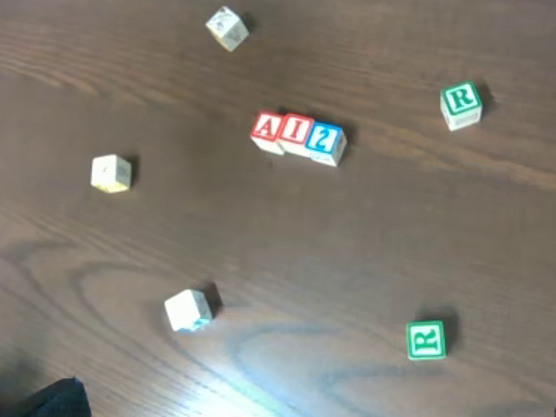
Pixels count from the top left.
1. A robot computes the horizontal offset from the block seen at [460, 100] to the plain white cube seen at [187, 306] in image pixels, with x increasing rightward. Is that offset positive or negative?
Negative
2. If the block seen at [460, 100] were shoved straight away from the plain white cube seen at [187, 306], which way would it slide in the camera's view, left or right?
Right
